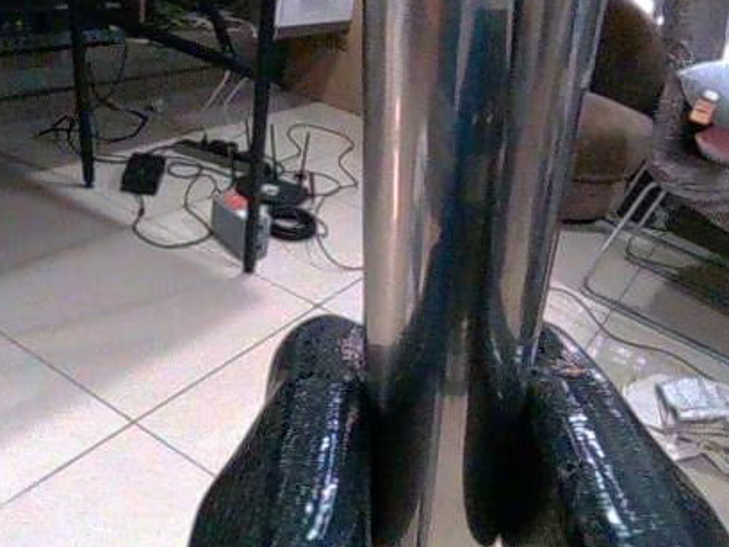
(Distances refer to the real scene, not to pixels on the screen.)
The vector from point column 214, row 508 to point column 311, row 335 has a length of 4 cm.
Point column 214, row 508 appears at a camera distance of 7 cm.
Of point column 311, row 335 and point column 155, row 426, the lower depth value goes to point column 311, row 335.
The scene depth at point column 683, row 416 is 131 cm.
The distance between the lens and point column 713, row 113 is 151 cm.
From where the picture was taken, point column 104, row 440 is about 112 cm away.
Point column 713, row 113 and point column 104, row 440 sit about 134 cm from each other.
